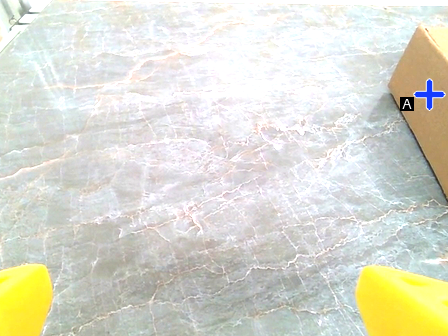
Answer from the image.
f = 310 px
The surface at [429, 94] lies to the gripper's right.
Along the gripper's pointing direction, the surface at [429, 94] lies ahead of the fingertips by 147 millimeters.
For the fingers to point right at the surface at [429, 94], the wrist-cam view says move up.
